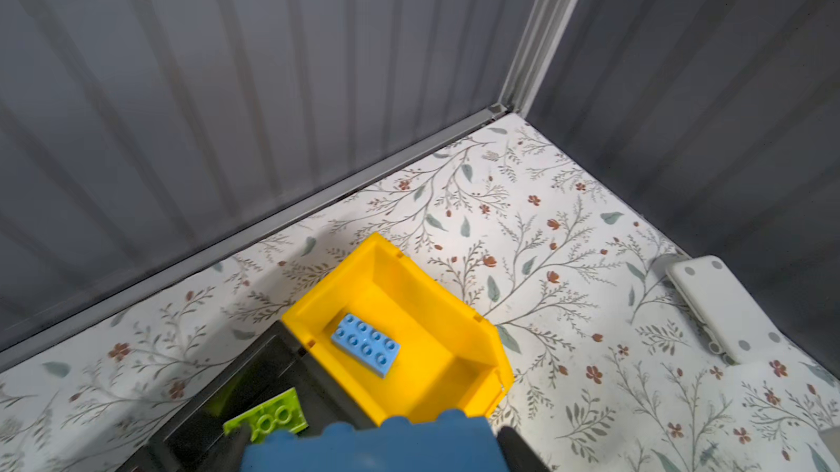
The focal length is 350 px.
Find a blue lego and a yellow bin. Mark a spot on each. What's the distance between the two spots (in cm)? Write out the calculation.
Blue lego: at (368, 346), depth ≈ 34.6 cm
Yellow bin: at (452, 368), depth ≈ 36.1 cm
Offset across the image ≈ 8.9 cm
Depth offset = 36.1 - 34.6 = 1.5 cm
Distance = sqrt(offset across the image^2 + depth offset^2) = sqrt(8.9^2 + 1.5^2) = 9.0 cm
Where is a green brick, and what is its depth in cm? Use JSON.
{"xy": [277, 413], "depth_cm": 31.4}
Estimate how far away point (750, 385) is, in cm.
36.2
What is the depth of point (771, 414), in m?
0.349
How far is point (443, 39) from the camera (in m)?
0.429
